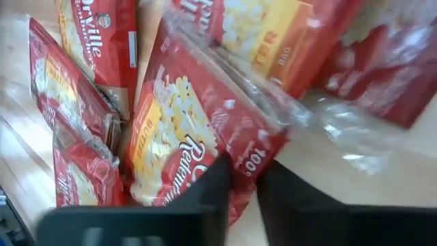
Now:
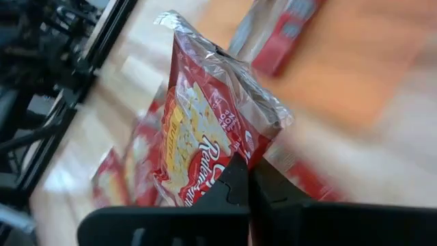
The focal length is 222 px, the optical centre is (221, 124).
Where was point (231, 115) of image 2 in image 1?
moved
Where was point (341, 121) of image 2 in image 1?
out of view
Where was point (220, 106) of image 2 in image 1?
moved
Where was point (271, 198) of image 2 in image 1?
on the gripper
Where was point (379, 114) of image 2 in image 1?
out of view
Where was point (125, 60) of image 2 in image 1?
out of view
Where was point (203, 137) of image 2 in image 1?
moved
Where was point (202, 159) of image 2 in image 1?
moved
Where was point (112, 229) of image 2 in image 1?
on the gripper
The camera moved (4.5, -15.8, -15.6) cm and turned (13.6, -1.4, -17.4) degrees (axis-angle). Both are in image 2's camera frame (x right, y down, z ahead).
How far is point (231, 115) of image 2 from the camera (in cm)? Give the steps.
Match in image 1: it moved, so can't triangulate
Depth: about 11.2 cm
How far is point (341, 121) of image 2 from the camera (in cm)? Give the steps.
Match in image 1: out of view, so can't triangulate
Depth: about 23.5 cm
